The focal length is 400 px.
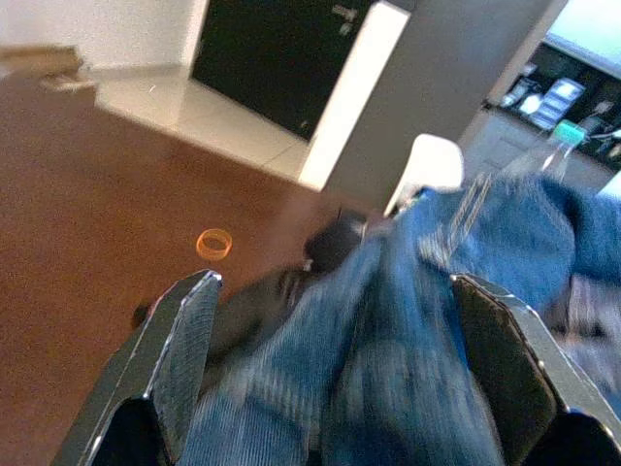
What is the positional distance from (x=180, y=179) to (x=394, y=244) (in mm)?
457

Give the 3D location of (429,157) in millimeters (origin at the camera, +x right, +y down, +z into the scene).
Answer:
(330, -211, 1141)

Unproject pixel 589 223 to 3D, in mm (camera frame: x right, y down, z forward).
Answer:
(144, -4, 207)

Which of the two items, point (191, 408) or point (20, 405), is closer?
point (191, 408)

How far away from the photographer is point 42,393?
275mm

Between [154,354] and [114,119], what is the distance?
2.142 ft

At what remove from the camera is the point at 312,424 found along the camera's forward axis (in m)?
0.141

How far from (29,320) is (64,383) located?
0.064m

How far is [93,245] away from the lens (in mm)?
403

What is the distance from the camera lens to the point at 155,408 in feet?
0.222

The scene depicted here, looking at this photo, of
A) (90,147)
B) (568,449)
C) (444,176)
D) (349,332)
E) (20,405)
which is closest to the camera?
(568,449)

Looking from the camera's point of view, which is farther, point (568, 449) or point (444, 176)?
point (444, 176)

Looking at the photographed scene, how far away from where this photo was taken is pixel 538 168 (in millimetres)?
482

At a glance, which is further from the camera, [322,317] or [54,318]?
[54,318]

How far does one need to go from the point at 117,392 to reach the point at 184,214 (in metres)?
0.466

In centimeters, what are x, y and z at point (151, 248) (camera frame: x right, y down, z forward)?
(-18.0, 1.9, 43.5)

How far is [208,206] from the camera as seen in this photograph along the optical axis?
21.51 inches

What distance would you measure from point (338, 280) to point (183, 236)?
33.6cm

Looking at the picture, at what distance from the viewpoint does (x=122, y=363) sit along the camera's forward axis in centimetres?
7.2

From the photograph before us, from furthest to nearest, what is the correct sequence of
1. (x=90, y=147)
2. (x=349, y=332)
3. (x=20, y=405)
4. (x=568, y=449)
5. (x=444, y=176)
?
(x=444, y=176)
(x=90, y=147)
(x=20, y=405)
(x=349, y=332)
(x=568, y=449)

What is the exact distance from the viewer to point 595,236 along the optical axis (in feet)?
0.676

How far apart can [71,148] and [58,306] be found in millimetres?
274

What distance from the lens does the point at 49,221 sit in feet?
1.319
